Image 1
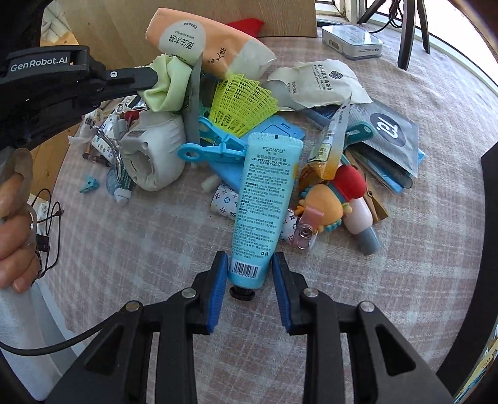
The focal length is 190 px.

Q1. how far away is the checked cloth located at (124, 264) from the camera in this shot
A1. 16.7cm.

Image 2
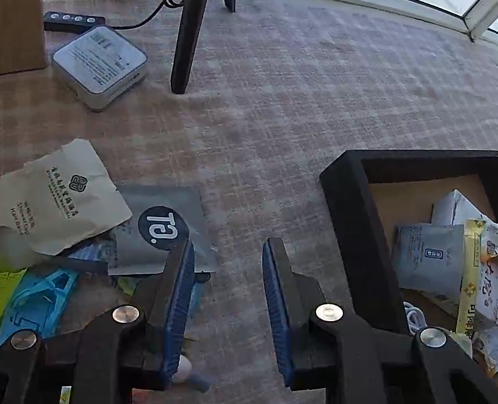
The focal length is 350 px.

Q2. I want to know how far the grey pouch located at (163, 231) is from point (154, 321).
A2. 16.4cm.

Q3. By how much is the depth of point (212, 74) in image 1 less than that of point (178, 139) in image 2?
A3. 16.3cm.

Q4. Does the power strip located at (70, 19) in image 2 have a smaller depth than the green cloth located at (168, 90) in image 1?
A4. No.

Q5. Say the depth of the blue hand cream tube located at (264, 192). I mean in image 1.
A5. 11.4cm.

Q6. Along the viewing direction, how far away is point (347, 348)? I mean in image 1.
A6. 9.8cm.

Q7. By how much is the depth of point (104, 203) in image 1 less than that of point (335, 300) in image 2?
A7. 7.9cm.

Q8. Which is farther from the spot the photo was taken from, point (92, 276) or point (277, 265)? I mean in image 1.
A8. Point (92, 276).

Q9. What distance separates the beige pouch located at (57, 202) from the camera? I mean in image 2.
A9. 21.0cm.

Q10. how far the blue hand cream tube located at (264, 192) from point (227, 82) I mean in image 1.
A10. 9.1cm.

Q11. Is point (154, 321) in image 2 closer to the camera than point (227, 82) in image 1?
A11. Yes.

